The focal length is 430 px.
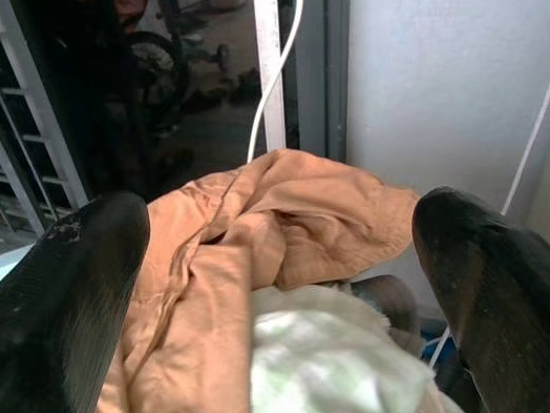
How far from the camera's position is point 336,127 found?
730 mm

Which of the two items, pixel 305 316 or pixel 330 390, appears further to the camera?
pixel 305 316

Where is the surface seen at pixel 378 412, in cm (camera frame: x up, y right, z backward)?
(-10.0, 5.0, -21.2)

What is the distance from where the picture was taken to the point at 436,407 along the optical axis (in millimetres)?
244

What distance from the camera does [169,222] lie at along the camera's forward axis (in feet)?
1.268

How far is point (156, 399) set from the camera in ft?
0.854

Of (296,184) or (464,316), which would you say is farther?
(296,184)

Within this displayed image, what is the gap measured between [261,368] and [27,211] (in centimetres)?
113.6

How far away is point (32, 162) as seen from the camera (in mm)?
1065

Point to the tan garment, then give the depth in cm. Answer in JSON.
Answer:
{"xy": [275, 232], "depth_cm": 33.7}

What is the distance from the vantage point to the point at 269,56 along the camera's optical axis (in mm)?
814

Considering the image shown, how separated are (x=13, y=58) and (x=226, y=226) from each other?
33.96 inches

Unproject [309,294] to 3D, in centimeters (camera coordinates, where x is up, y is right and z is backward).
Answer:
(-6.2, 2.4, -30.4)

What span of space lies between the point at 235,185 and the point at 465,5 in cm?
45.7

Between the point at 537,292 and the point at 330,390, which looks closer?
the point at 537,292

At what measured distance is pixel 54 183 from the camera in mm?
1111

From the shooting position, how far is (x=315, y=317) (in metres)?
0.267

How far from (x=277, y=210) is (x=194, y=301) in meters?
0.102
